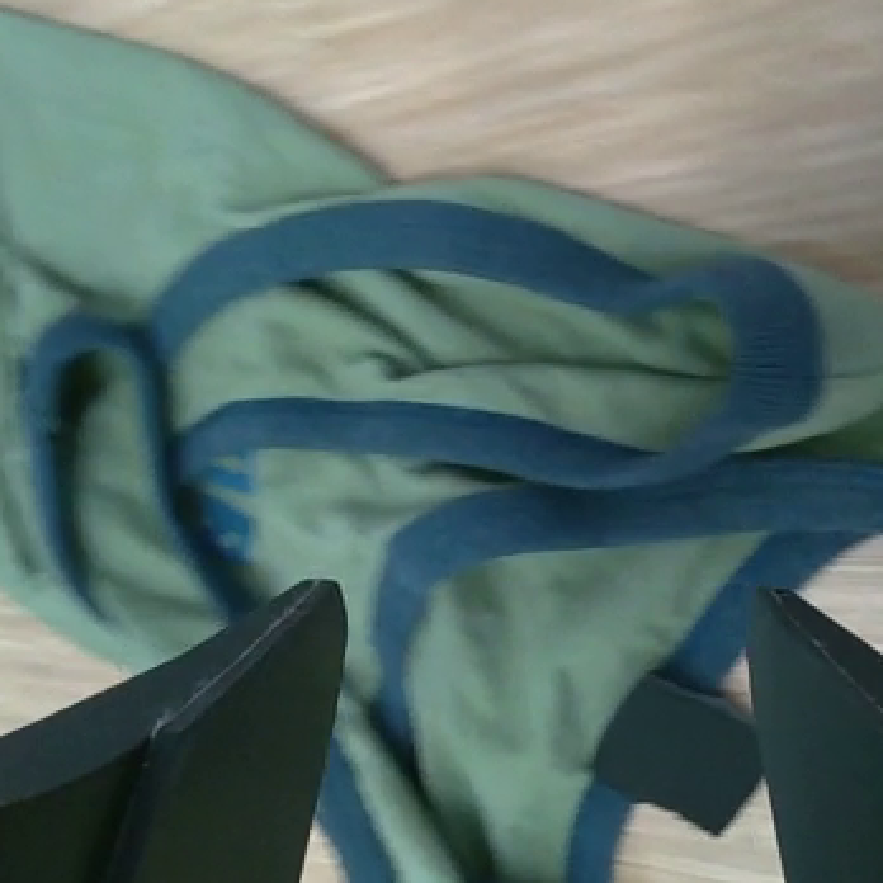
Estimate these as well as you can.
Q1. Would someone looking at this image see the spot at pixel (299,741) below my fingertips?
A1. Yes.

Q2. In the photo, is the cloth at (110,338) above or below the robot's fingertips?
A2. Above.

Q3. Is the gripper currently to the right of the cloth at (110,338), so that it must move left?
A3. Yes.

